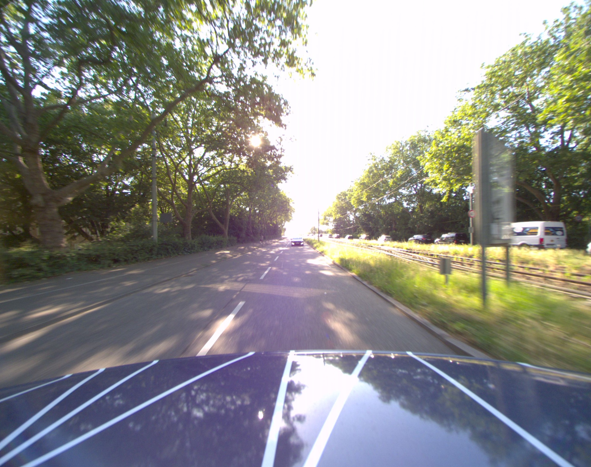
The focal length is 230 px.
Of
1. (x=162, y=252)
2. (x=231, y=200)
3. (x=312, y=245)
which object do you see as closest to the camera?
(x=162, y=252)

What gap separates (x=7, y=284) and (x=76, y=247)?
5.27 meters

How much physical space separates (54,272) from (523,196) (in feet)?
130

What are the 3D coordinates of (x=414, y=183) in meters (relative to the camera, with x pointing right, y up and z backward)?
(18.45, 7.68, -35.75)

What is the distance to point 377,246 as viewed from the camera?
27731mm

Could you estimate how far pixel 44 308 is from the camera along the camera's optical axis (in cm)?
555

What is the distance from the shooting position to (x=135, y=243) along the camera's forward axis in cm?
1394

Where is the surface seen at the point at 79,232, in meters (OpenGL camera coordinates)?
(-25.83, 0.10, -26.78)

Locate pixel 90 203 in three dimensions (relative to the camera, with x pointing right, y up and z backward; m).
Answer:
(-17.83, 2.59, -19.50)

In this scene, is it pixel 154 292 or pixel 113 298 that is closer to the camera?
pixel 113 298

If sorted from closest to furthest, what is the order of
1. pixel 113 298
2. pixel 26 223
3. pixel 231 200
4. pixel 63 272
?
pixel 113 298, pixel 63 272, pixel 26 223, pixel 231 200

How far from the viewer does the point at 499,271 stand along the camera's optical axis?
9991 millimetres

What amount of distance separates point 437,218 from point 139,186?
136 ft

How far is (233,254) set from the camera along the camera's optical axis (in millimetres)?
20850

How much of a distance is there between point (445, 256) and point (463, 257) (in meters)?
1.05

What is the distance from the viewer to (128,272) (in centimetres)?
1085

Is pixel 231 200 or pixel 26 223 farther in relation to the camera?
pixel 231 200

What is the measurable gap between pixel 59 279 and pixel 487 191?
13597 mm

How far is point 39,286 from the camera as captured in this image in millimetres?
7876

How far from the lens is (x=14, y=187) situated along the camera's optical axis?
1839 cm

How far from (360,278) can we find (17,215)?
98.3ft

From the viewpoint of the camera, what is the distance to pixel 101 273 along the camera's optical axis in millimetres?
10354

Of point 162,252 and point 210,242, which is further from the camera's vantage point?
point 210,242
